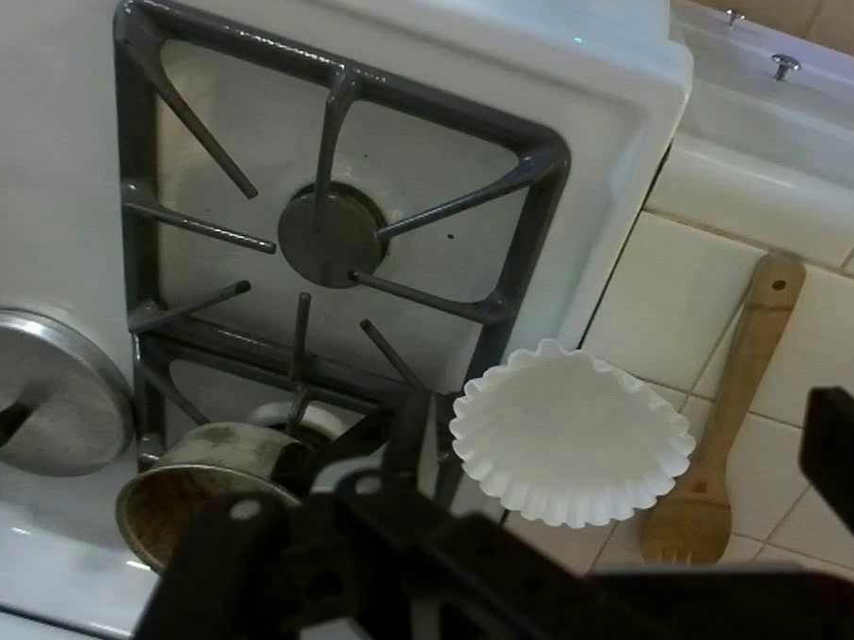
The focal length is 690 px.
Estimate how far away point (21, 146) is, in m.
0.440
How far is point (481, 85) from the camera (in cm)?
37.4
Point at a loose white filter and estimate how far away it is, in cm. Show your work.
Pixel: (570, 431)
Edges: (464, 390), (669, 492)
Size in the image = sqrt((669 - 464)**2 + (492 - 390)**2) = 229 px
Physical size ~ 14.8 cm
Depth = focal length * physical size / size in the image = 690 * 14.8 / 229 = 44.6 cm
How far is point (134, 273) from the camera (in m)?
0.469
